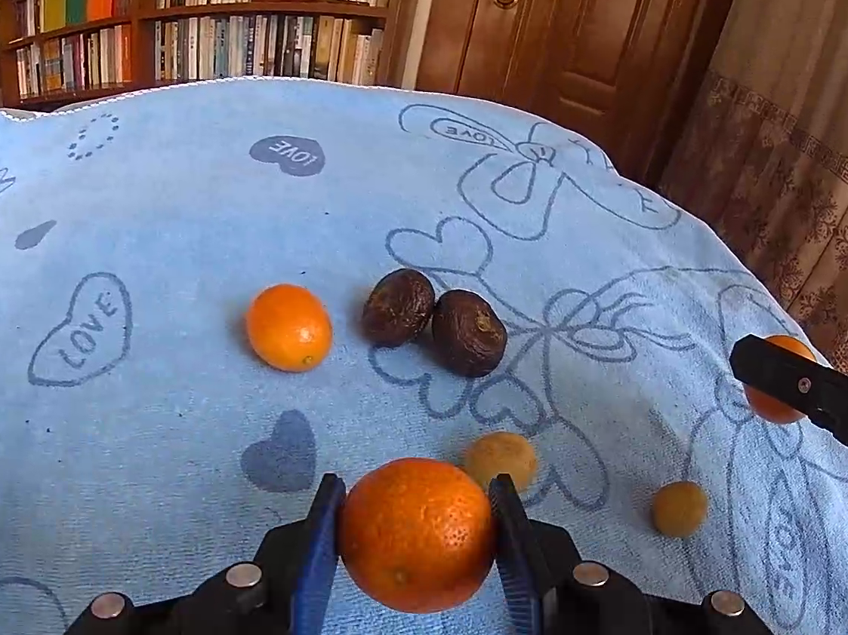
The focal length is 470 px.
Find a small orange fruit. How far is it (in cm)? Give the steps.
Location: (288, 327)
Opposite edges: (288, 283), (288, 372)
Size in the image = 372 - 283 = 89 px
True size ≈ 3.9 cm
Distance = focal length · true size / size in the image = 470 · 3.9 / 89 = 20.6 cm
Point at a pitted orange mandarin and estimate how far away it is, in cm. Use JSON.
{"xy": [417, 542], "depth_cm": 9.7}
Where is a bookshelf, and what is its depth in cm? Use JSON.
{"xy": [208, 7], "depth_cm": 93.2}
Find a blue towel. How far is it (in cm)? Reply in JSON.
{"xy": [192, 203], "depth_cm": 27.9}
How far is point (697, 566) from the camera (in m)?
0.17
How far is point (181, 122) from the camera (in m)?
0.35
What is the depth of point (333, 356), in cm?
21.7
